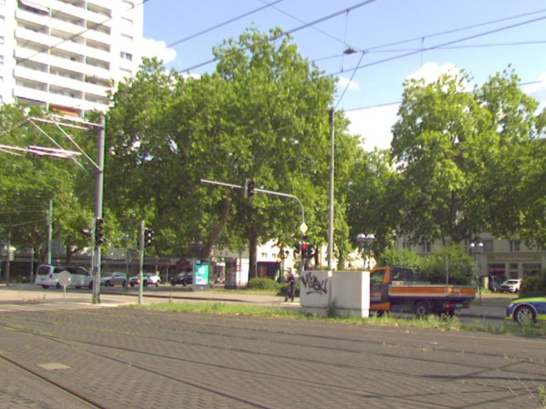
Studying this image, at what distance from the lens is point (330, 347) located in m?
12.7

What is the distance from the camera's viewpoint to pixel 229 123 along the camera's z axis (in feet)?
159

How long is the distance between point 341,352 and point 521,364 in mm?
3220

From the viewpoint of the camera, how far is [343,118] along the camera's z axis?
6380 cm

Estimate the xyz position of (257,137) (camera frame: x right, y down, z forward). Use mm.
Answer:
(-990, -4512, 47081)

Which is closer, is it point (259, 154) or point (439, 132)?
point (259, 154)

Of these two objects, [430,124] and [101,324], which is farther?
[430,124]

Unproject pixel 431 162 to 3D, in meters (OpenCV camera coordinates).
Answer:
(16.05, -4.16, 66.73)

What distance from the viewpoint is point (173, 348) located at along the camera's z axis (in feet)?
40.2

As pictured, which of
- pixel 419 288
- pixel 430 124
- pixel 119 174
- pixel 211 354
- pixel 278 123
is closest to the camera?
pixel 211 354

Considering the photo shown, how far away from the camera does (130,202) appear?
60957 mm

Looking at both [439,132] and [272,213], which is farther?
[439,132]

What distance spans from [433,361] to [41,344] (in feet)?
24.6

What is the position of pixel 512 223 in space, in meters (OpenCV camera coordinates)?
(24.55, 1.88, 66.43)

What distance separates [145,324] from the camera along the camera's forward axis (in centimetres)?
1832

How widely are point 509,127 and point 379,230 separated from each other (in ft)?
58.3

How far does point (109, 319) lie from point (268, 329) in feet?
19.4

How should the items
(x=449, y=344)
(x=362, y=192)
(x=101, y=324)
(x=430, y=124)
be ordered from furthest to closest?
(x=362, y=192) > (x=430, y=124) > (x=101, y=324) > (x=449, y=344)

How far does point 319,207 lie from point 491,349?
153ft

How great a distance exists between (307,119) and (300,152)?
2.59 m

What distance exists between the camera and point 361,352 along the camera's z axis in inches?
468

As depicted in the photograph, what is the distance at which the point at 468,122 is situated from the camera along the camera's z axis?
67.5 m

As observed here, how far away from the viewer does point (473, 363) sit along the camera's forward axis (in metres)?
10.5
